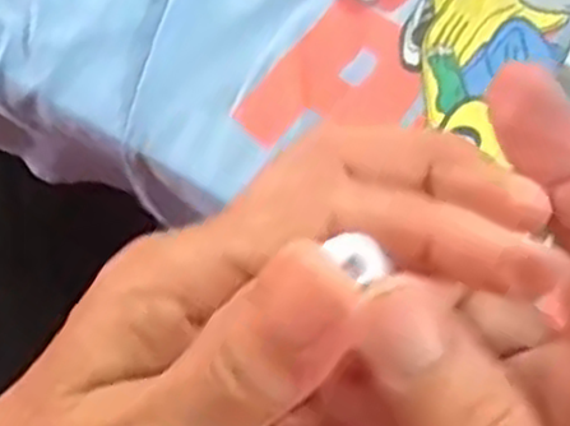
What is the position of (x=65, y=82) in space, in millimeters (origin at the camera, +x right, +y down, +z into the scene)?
(-73, -43, 300)

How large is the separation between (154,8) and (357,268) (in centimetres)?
16.0

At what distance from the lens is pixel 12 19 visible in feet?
0.985

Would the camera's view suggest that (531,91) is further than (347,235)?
Yes

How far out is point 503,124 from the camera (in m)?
0.209

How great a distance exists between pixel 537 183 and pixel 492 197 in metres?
0.010

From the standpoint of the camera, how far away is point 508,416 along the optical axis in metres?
0.171

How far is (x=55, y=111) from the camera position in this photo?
0.300 m

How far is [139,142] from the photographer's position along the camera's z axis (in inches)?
11.73

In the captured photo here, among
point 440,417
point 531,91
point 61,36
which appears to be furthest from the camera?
point 61,36

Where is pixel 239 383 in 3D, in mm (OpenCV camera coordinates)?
(-8, 31, 165)

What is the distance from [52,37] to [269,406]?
0.592ft

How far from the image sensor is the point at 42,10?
30.3 cm

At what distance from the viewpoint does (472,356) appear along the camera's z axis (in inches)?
6.96

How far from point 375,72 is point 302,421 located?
0.145 m

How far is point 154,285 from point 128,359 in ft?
0.053

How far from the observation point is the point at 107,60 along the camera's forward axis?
302mm

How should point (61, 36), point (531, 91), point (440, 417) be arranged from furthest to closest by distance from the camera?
point (61, 36), point (531, 91), point (440, 417)

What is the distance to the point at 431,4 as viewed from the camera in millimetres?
315

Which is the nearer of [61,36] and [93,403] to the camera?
[93,403]

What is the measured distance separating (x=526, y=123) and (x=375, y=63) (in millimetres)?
107

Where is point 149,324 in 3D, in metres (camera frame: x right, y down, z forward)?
(-0.028, 0.023, 0.186)
